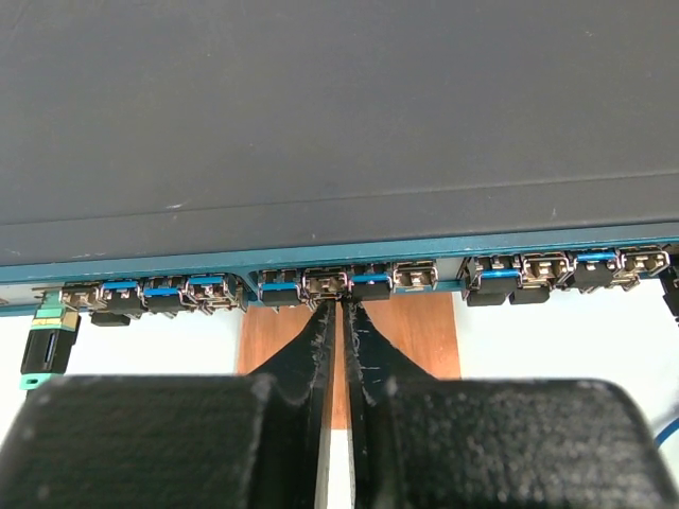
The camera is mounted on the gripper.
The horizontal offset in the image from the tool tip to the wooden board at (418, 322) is 0.08 m to the right.
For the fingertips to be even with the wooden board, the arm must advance 0.13 m.
